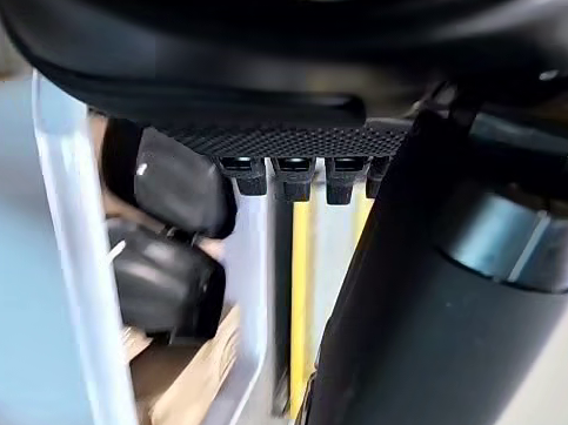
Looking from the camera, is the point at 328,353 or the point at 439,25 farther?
the point at 328,353

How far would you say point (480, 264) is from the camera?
0.204ft

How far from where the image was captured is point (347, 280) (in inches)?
3.40

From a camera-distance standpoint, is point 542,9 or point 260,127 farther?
point 260,127

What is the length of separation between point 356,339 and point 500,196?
0.047m

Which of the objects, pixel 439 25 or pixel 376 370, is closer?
pixel 439 25

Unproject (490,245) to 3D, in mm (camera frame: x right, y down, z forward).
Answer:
(37, 6, 60)

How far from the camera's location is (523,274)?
0.061m

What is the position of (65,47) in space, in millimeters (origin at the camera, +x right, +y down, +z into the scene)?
(-35, -27, 64)

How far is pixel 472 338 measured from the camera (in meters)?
0.069

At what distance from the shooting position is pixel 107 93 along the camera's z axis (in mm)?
70

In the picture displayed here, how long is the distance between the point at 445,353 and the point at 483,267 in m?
0.023

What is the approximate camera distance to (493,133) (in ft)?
0.191

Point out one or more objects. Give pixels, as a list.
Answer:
- box wall (82, 283)

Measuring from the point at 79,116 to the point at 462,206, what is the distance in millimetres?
176

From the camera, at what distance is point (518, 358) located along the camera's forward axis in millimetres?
69

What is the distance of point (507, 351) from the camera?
0.225 ft

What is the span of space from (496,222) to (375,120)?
0.030 meters
